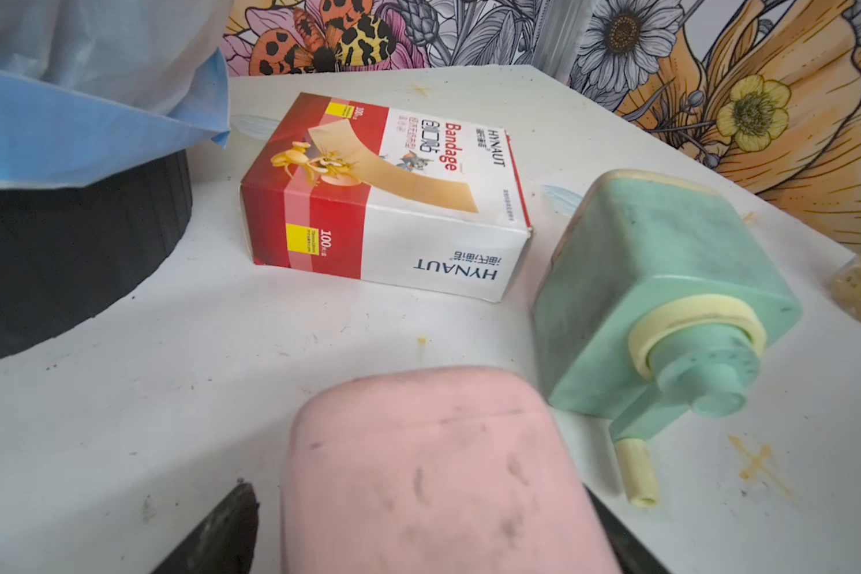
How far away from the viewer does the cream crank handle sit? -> Estimated at 0.137 m.
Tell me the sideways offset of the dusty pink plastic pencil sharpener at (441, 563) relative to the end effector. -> Around 0.004 m to the right.
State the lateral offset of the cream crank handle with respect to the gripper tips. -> 0.079 m to the right, roughly.
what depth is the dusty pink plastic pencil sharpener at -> 0.055 m, roughly.
